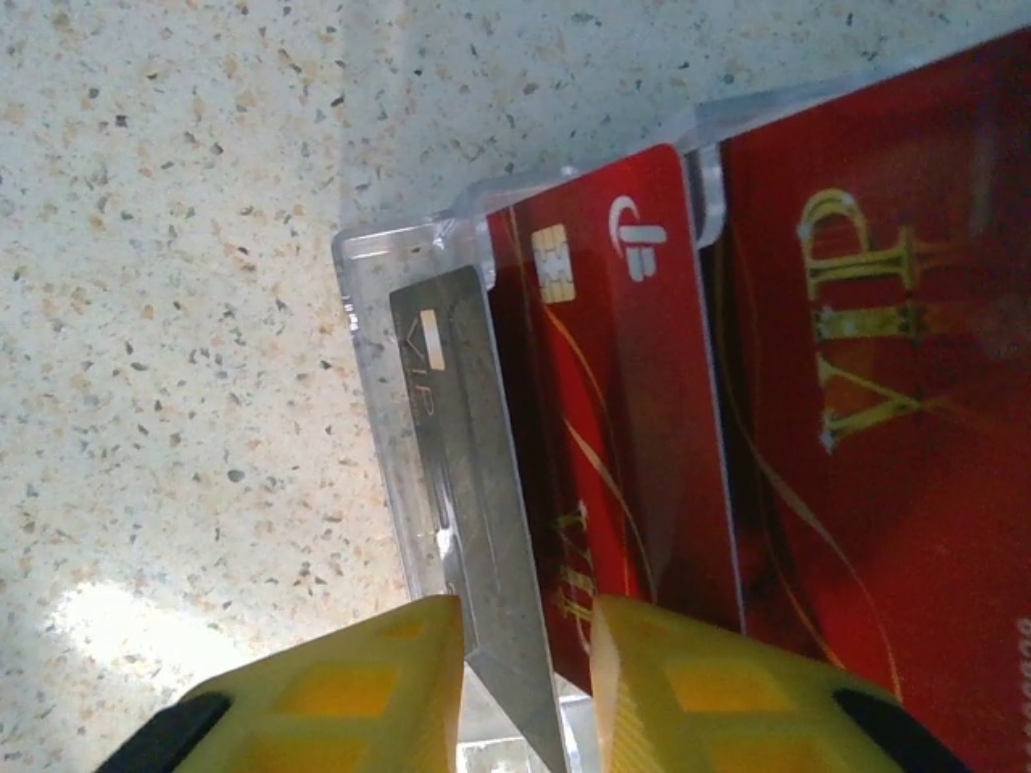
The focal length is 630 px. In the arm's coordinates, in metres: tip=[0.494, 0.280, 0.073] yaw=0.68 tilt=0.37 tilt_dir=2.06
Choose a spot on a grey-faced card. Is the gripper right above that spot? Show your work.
Grey-faced card: at (467, 516)
Going straight down, the gripper lands at: (521, 596)
Error right in the image: about -0.010 m
Error up in the image: about 0.010 m
Image right, in the arm's axes = (cos(yaw), sin(yaw)) = (cos(0.68), sin(0.68)) = (0.778, 0.629)
Image up, in the arm's axes = (-sin(yaw), cos(yaw)) = (-0.629, 0.778)
Move = error right * image right + error up * image up = -0.010 * (0.778, 0.629) + 0.010 * (-0.629, 0.778) = (-0.014, 0.001) m
Target = tip + move = (0.494, 0.280) + (-0.014, 0.001) = (0.480, 0.281) m
Distance to move = sqrt((-0.014)^2 + 0.001^2) = 0.014 m
Lined up (within 0.02 m)? 0.014 < 0.02, so yes
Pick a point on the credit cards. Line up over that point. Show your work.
Credit cards: at (870, 403)
Going straight down, the gripper lands at: (521, 596)
Error right in the image: about 0.036 m
Error up in the image: about 0.035 m
Image right, in the arm's axes = (cos(yaw), sin(yaw)) = (cos(0.68), sin(0.68)) = (0.778, 0.629)
Image up, in the arm's axes = (-sin(yaw), cos(yaw)) = (-0.629, 0.778)
Move = error right * image right + error up * image up = 0.036 * (0.778, 0.629) + 0.035 * (-0.629, 0.778) = (0.006, 0.050) m
Target = tip + move = (0.494, 0.280) + (0.006, 0.050) = (0.500, 0.330) m
Distance to move = sqrt(0.006^2 + 0.050^2) = 0.050 m
Already lined up (within 0.02 m)? 0.050 >= 0.02, so no
